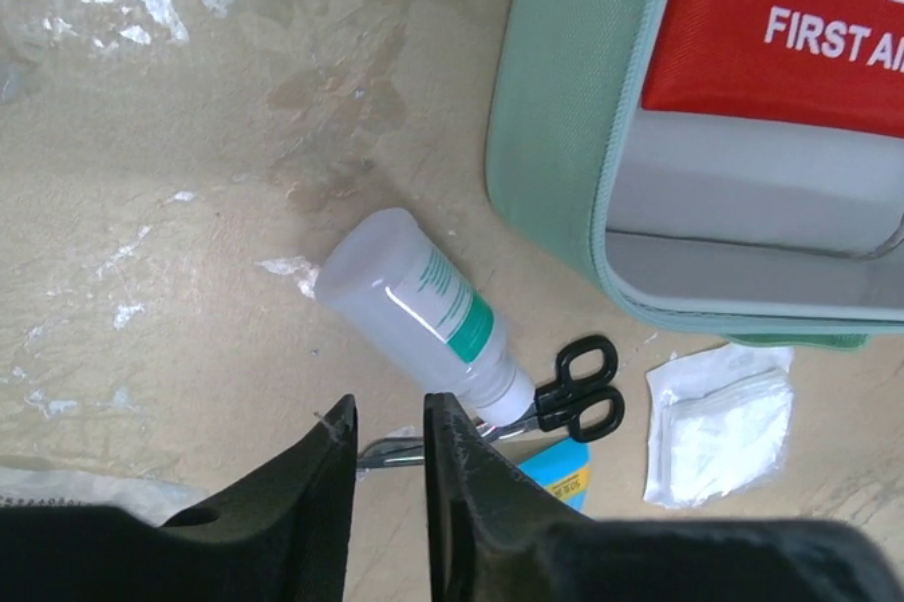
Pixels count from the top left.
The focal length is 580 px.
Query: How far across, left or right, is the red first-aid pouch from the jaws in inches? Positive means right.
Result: +6.9
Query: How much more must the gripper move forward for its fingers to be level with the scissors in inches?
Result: 3.2
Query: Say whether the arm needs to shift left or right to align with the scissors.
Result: right
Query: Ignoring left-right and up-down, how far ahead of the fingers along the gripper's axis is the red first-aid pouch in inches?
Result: 5.7
